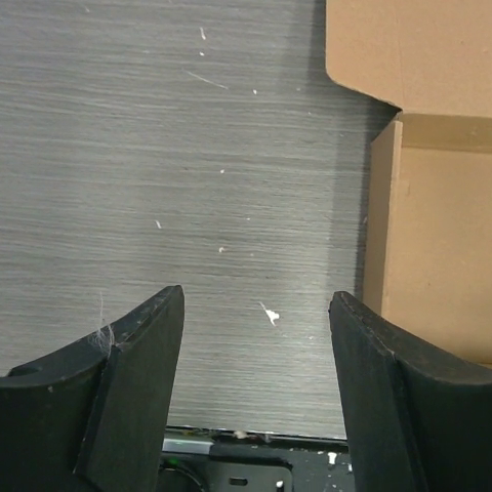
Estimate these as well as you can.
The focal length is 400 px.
In the pointing direction, the distance still to close between the jaws and the lid seen at x=489, y=58 is 8 inches.
Measured at the fingertips, my distance to the cardboard seen at x=476, y=255 is 10 inches.
For alignment with the lid seen at x=489, y=58, the direction of travel is right.
